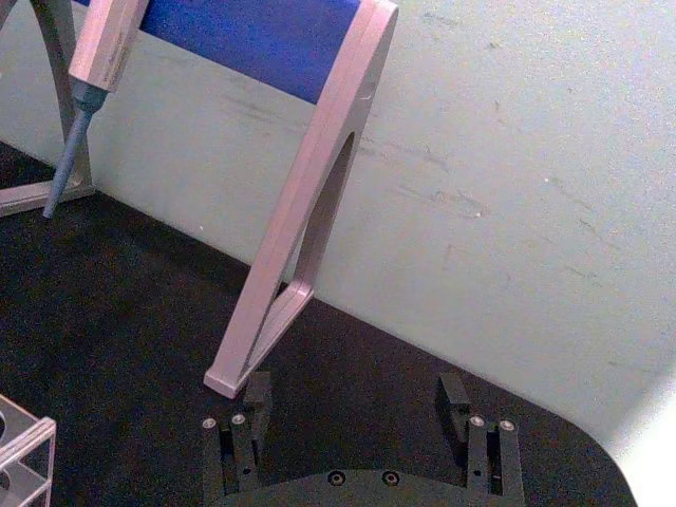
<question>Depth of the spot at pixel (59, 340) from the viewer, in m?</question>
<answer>0.289 m.</answer>
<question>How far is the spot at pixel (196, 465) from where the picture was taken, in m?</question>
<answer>0.248 m.</answer>
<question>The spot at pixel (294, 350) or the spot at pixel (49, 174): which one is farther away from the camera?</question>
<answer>The spot at pixel (49, 174).</answer>
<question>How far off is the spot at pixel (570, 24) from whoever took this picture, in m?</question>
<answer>0.316 m.</answer>
